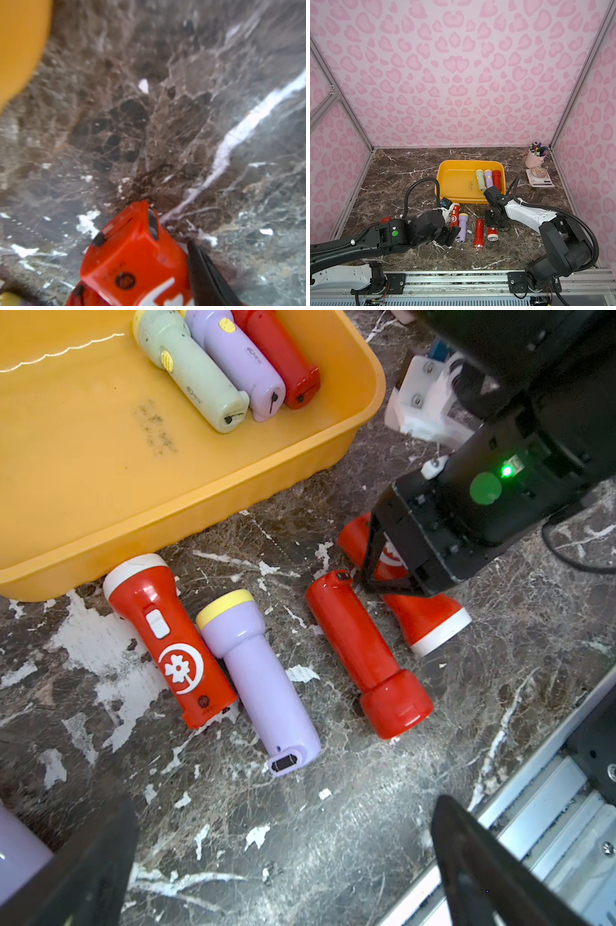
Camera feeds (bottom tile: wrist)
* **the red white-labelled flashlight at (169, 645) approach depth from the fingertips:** 13.7 centimetres
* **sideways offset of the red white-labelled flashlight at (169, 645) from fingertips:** 7.8 centimetres left
